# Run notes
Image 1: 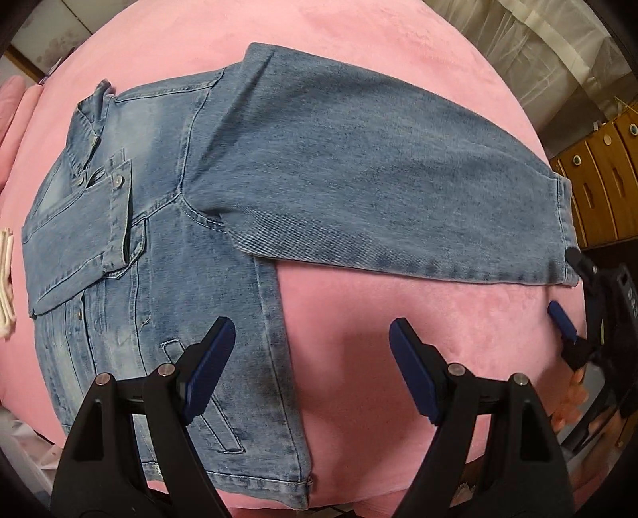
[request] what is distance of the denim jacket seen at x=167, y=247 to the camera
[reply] It's about 22.8 centimetres away.
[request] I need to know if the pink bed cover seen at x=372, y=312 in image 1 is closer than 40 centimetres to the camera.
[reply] yes
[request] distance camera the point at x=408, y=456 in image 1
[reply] The camera is 17.6 centimetres from the point at x=408, y=456 in image 1.
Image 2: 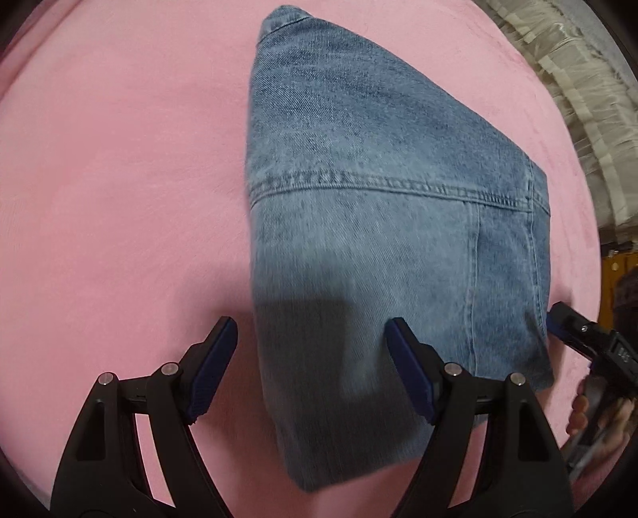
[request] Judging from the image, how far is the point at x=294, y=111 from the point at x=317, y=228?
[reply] Straight line: 7.9 centimetres.
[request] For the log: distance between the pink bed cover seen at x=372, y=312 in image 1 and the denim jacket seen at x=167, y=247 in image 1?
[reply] Around 21.6 centimetres, point to point.
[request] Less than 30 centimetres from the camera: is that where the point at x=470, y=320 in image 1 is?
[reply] yes
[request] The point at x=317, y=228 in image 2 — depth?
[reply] That's 12.4 centimetres.
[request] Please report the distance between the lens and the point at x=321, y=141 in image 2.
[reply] Maybe 13.0 centimetres.
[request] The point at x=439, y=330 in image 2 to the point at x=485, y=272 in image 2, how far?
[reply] approx 6.3 centimetres
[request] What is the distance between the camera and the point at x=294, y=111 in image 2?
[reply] Estimated at 13.4 centimetres.
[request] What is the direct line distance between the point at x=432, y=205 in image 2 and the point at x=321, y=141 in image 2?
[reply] My estimate is 8.0 centimetres.
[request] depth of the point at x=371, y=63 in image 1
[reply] I'd estimate 24.2 centimetres.
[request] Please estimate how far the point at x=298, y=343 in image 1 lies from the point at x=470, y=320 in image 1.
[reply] About 16.5 centimetres.
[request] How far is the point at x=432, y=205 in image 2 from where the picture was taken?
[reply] It's roughly 14.4 centimetres from the lens.
